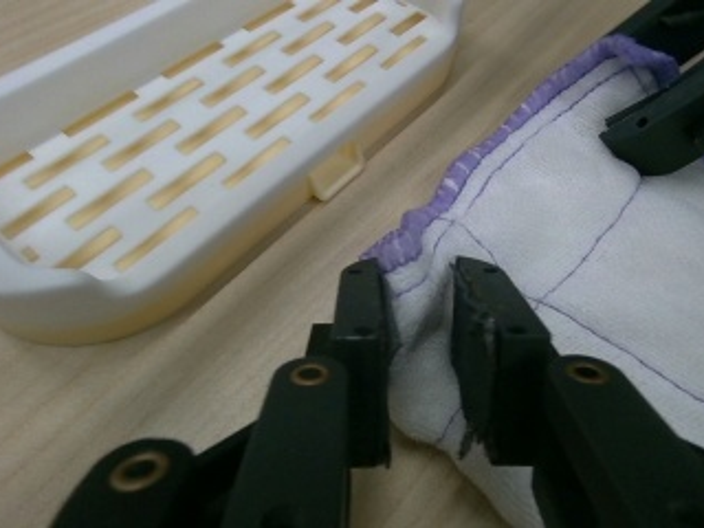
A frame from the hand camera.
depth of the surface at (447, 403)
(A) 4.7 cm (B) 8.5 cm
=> (B) 8.5 cm
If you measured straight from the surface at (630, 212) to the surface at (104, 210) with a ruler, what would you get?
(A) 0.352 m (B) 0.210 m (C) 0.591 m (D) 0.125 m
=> (D) 0.125 m
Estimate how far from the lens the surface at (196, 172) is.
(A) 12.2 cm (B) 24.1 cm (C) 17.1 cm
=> (A) 12.2 cm
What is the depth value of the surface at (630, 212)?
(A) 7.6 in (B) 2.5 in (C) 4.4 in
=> (C) 4.4 in
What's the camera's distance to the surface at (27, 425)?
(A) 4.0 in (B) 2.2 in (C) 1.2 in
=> (A) 4.0 in
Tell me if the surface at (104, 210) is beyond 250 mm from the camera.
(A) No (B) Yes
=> (A) No
